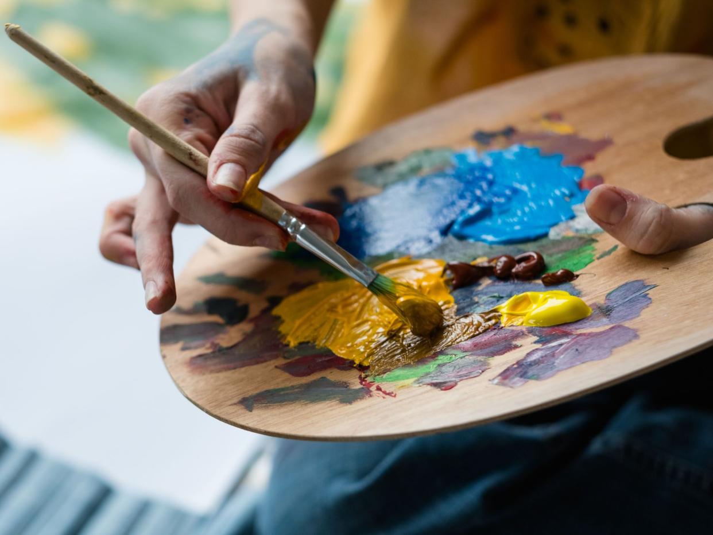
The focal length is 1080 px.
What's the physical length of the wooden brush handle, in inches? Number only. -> 6.5
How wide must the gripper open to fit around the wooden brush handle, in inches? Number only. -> 0.3
